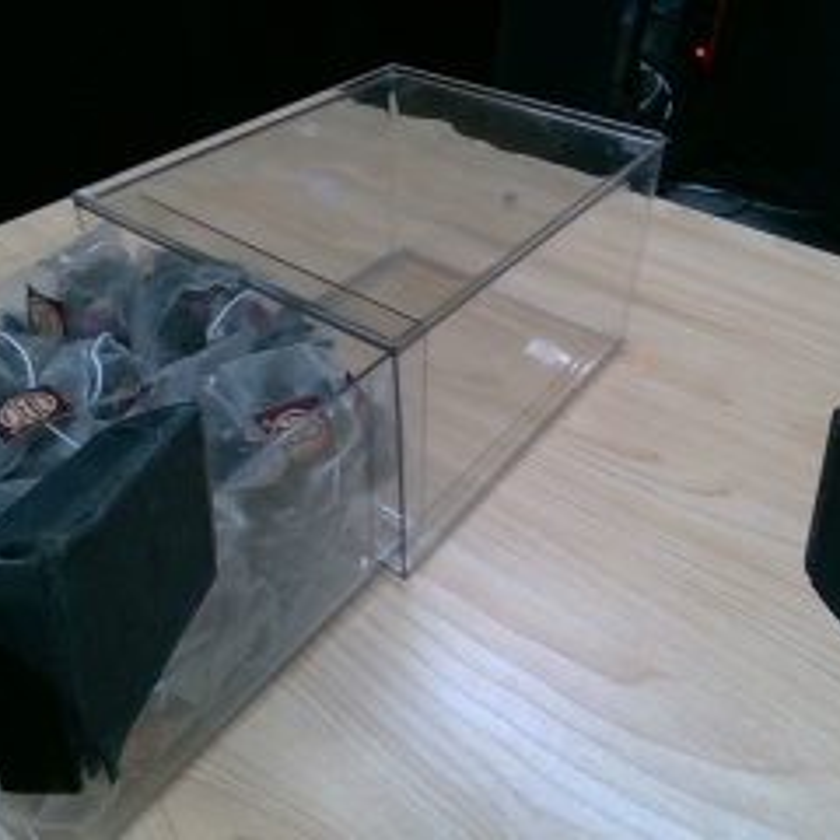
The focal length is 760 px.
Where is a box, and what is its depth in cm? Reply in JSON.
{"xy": [390, 239], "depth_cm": 45.5}
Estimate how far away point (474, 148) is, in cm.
38.8
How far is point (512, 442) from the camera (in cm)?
33.0
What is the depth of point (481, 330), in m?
0.257
